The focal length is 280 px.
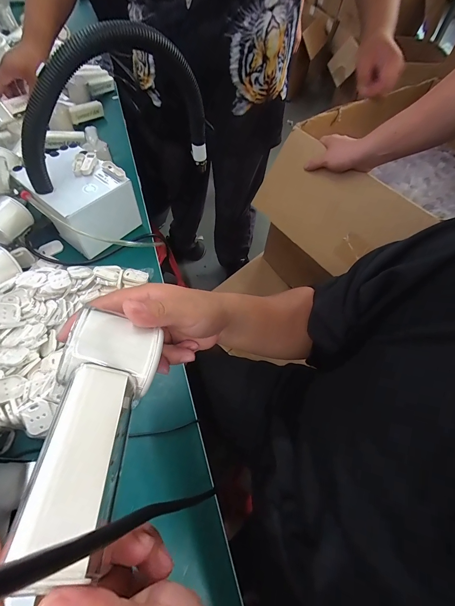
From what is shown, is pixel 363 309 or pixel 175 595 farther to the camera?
pixel 363 309

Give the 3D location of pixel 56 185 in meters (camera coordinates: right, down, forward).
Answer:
(-0.278, -0.192, 0.454)

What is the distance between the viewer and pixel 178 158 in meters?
0.961

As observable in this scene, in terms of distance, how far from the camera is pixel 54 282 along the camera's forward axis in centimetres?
42.7

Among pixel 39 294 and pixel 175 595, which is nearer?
pixel 175 595

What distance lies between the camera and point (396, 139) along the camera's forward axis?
0.418 metres

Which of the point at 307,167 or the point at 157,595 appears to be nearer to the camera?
the point at 157,595

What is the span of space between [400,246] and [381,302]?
59mm

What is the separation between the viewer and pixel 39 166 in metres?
0.414

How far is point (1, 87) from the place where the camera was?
24.39 inches

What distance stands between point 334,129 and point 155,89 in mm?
424

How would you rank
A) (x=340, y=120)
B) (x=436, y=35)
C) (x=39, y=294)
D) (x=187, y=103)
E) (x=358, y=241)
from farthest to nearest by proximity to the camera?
(x=436, y=35), (x=340, y=120), (x=358, y=241), (x=187, y=103), (x=39, y=294)

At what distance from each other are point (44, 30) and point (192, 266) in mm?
918

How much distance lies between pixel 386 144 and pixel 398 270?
0.320 m

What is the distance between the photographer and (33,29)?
1.831 ft

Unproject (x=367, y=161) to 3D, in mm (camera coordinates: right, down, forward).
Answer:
(237, -239, 473)

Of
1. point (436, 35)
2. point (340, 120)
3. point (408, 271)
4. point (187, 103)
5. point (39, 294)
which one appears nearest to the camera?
point (408, 271)

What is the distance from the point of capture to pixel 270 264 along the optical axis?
88.5cm

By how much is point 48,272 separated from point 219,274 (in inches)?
38.74

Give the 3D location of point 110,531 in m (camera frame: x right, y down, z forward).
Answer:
(-0.049, 0.095, 0.116)

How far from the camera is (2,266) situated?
0.428 meters

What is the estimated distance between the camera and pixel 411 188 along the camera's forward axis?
0.639 m

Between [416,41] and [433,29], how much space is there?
3.21 inches
